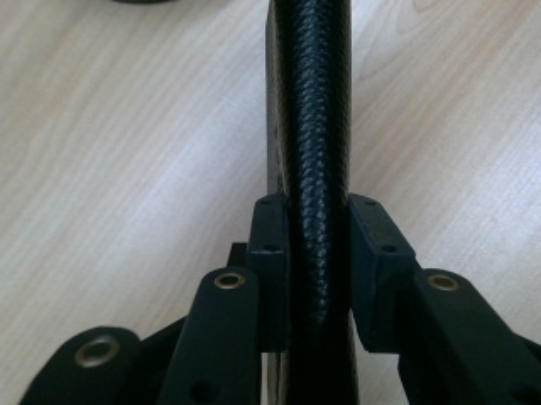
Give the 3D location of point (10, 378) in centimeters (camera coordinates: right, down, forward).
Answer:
(-13.7, 9.3, 19.6)

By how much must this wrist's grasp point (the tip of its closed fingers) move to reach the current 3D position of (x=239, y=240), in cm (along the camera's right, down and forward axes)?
(-2.8, 1.2, 7.3)

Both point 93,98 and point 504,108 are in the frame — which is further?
point 93,98

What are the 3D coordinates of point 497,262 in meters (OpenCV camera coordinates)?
(0.106, 0.028, 0.167)

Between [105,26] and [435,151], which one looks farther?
[105,26]

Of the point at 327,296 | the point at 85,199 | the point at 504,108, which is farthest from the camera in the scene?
the point at 85,199

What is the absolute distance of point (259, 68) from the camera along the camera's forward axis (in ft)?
0.643

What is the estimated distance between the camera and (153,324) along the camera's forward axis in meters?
0.188

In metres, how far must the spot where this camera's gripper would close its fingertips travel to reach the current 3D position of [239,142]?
0.093

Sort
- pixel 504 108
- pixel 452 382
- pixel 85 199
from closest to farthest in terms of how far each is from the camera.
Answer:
1. pixel 452 382
2. pixel 504 108
3. pixel 85 199

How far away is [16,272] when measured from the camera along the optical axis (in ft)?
0.665

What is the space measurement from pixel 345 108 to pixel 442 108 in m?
0.107

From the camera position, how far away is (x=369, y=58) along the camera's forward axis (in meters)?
0.188

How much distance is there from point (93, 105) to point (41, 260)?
90 mm

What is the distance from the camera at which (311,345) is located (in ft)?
0.282

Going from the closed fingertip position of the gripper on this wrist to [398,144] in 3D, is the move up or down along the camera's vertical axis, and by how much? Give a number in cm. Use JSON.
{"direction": "up", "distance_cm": 3.7}

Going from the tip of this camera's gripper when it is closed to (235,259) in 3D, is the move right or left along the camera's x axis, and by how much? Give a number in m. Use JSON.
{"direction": "left", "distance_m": 0.021}

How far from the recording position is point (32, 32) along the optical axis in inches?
8.66

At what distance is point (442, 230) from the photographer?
0.173 meters

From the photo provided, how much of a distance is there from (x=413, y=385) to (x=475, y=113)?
153 mm

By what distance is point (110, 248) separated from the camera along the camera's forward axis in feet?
0.644

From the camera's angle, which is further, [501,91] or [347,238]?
[501,91]

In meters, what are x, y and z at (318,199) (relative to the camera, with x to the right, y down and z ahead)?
(0.012, -0.001, 0.093)

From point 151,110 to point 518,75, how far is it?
0.189 metres

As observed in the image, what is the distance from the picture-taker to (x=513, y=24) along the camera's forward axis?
0.586 feet

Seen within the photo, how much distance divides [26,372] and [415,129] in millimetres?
237

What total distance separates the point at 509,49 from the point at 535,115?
35mm
